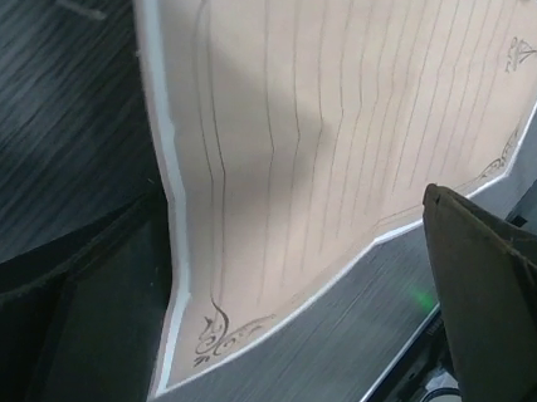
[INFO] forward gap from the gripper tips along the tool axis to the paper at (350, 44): 2 inches
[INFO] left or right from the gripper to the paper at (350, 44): Right
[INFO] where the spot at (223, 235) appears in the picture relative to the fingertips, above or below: Below
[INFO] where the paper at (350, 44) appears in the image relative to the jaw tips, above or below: Above
